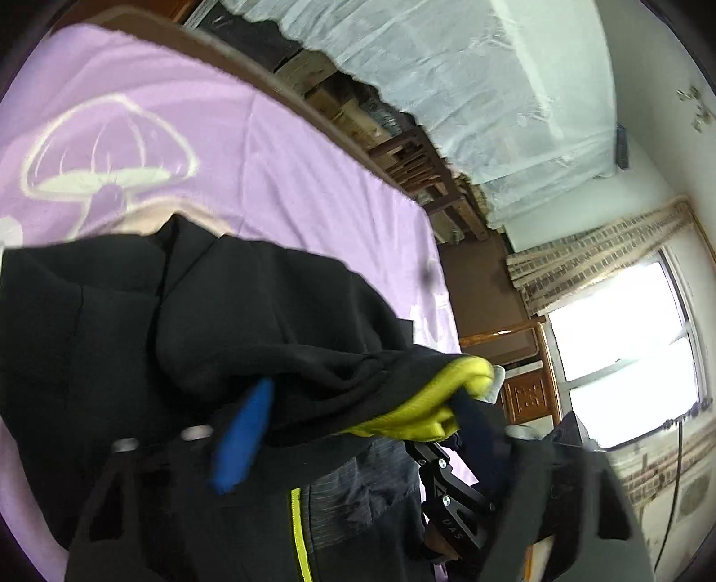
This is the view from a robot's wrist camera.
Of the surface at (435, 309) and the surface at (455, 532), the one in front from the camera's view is the surface at (455, 532).
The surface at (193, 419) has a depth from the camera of 0.12 m.
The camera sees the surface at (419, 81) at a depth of 0.79 m.
